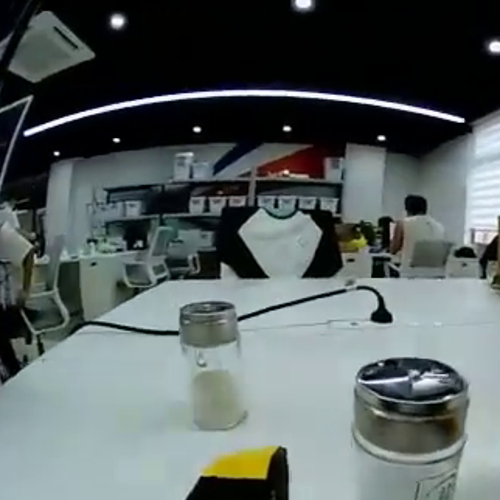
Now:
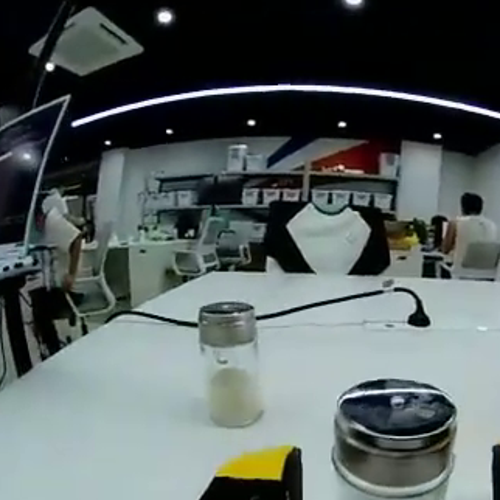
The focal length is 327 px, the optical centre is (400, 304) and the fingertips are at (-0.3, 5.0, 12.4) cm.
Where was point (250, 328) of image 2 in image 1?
[233, 326]
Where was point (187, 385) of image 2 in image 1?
[165, 392]
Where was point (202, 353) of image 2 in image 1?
[184, 354]
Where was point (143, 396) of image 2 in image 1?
[121, 407]
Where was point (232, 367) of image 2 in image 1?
[213, 369]
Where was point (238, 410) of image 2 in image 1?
[222, 412]
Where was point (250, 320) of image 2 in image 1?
[232, 319]
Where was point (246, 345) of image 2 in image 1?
[228, 345]
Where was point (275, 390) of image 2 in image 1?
[255, 392]
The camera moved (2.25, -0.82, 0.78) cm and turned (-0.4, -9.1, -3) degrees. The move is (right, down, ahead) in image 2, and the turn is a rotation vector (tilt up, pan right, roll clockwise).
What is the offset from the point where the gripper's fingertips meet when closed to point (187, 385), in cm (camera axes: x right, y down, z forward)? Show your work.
In image 1: (165, 392)
Lens distortion: too large to triangulate
Estimated depth ≈ 25.8 cm
Right of the camera ≈ -20.5 cm
Down from the camera ≈ 7.8 cm
From the fingertips = (right, down, depth) - fingertips = (-20.5, 7.8, 25.8) - (-0.3, 5.0, 12.4) = (-20.2, 2.8, 13.4) cm
Would closing now pinch that exact spot? no
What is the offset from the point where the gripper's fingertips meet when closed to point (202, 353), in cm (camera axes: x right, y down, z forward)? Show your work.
In image 1: (184, 354)
Lens distortion: too large to triangulate
Estimated depth ≈ 20.2 cm
Right of the camera ≈ -14.2 cm
Down from the camera ≈ 3.5 cm
From the fingertips = (right, down, depth) - fingertips = (-14.2, 3.5, 20.2) - (-0.3, 5.0, 12.4) = (-13.9, -1.5, 7.8) cm
Would closing now pinch that exact spot? no
